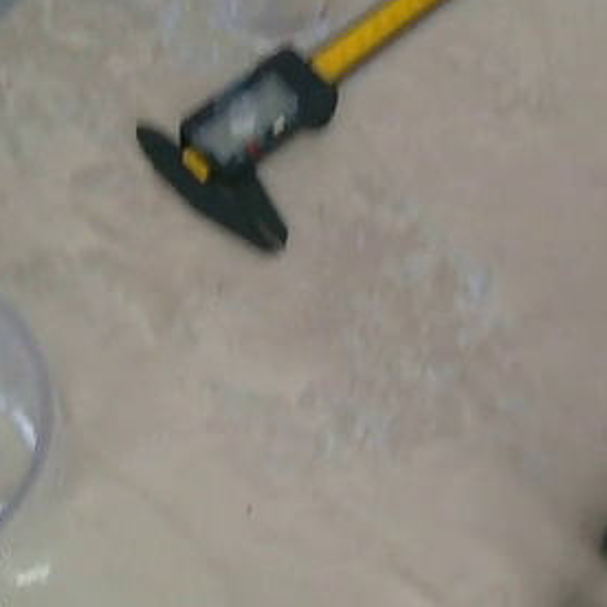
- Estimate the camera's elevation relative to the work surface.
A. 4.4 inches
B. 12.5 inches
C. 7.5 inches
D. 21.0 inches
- B
